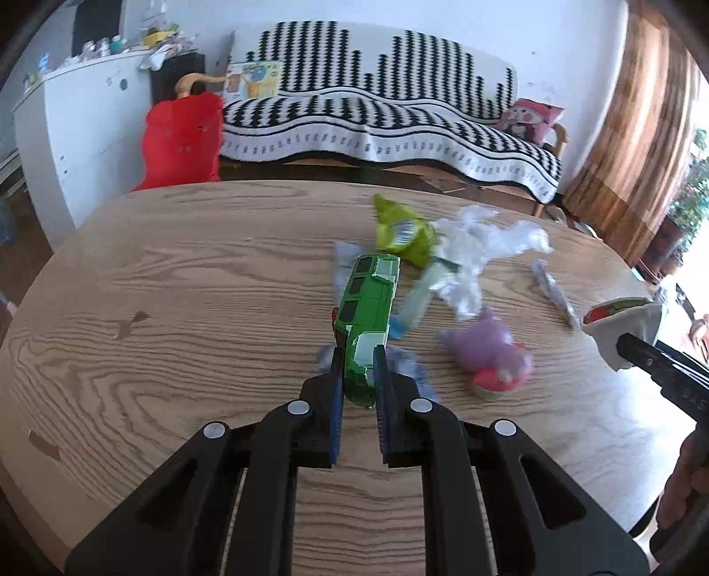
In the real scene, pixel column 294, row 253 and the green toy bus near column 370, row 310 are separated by 18cm, point to point.
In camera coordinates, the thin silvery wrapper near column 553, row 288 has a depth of 27cm.
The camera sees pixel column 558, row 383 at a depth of 20cm.
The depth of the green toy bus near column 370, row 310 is 12cm.
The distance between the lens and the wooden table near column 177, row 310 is 21cm.
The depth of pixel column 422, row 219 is 26cm.
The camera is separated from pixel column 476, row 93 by 111cm.
